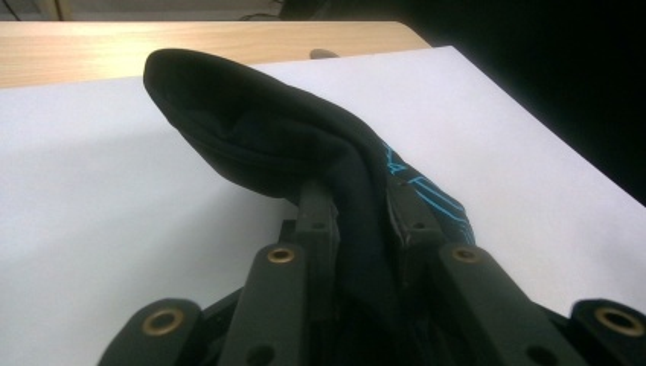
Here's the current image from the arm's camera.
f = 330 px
Distance (the black cloth at (x=275, y=130), the point at (x=151, y=264)) = 10.3 centimeters.
the black cloth at (x=275, y=130) z-depth = 12.2 centimeters.
distance from camera to the point at (x=357, y=109) = 32.0 centimeters.
camera depth of the point at (x=221, y=154) = 13.0 centimeters.
the point at (x=151, y=264) range from camera = 16.7 centimeters.
nearer the camera, the point at (x=553, y=180) or the point at (x=526, y=80) = The point at (x=553, y=180).
range to the point at (x=556, y=112) = 70.3 centimeters.
depth to the point at (x=436, y=171) = 30.8 centimeters.
